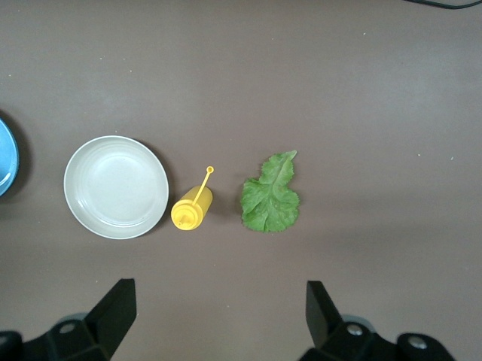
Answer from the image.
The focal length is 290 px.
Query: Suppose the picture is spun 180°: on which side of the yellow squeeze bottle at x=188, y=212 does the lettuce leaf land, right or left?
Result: left
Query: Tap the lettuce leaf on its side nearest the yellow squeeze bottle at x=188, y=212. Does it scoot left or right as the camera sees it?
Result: right
